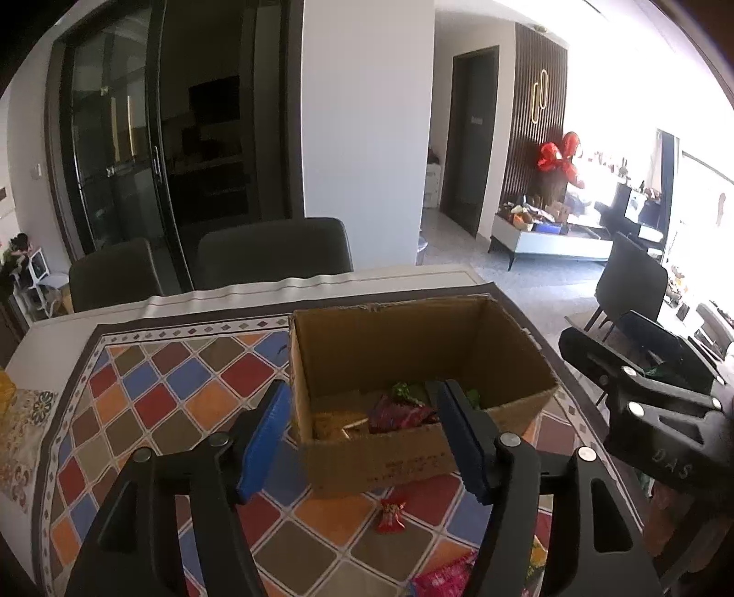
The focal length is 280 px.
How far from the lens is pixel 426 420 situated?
0.315 metres

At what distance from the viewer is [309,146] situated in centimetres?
107.1

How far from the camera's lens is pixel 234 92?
7.014 ft

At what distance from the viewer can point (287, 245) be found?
62.4 cm

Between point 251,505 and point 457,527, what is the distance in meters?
0.230

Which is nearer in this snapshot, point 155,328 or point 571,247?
point 155,328

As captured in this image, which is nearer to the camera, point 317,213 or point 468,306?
point 468,306

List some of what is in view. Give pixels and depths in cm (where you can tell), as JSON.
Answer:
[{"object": "open cardboard box", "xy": [413, 349], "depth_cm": 34.0}, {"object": "pink snack packet", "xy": [443, 579]}, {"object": "patterned tablecloth", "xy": [152, 391], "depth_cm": 35.2}]

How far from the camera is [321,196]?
1235 mm

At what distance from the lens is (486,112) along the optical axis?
215.7cm

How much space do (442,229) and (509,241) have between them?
0.906 metres

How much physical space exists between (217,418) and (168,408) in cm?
9.2

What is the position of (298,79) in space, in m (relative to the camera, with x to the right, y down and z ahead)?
(-0.272, -0.978, 0.864)

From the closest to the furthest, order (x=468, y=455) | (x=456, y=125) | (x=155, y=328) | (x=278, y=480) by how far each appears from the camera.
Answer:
(x=468, y=455), (x=278, y=480), (x=155, y=328), (x=456, y=125)

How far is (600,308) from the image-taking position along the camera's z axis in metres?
1.130

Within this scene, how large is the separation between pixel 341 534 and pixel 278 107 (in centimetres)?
147.6

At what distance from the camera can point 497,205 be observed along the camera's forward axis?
2270 mm

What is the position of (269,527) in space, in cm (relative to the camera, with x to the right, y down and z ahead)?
(-10.3, 23.3, 22.8)
